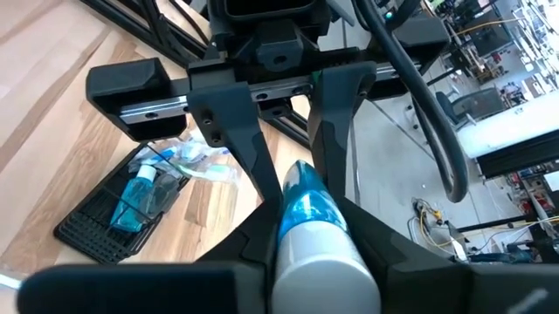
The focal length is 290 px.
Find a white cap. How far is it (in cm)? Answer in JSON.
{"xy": [325, 284], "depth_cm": 6.1}
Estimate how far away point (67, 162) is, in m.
0.365
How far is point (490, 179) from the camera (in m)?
4.923
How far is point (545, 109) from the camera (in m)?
4.208
